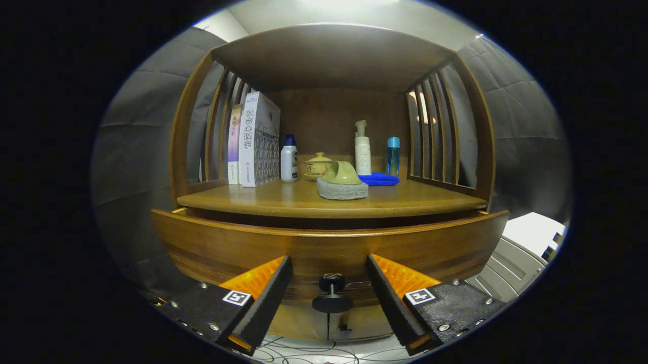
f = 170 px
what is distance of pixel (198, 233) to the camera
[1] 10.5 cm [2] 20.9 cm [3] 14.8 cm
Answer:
[3] 14.8 cm
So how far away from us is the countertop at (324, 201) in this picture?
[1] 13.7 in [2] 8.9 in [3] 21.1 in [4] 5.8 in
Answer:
[2] 8.9 in
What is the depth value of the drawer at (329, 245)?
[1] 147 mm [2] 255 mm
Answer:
[1] 147 mm
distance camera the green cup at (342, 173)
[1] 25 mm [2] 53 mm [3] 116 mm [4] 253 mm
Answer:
[4] 253 mm
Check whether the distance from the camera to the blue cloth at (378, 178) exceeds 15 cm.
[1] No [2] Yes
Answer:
[2] Yes
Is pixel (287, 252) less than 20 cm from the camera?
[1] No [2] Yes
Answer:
[2] Yes
